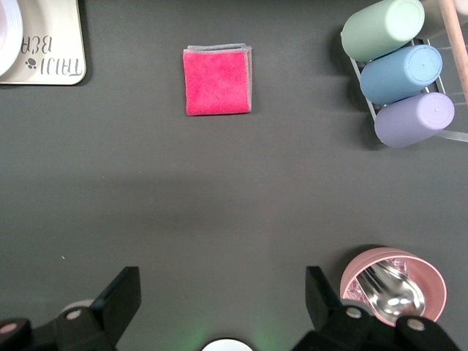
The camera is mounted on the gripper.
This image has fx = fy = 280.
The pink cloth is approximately 120 millimeters in width.
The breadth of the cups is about 67 millimeters.
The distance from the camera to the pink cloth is 509 millimeters.
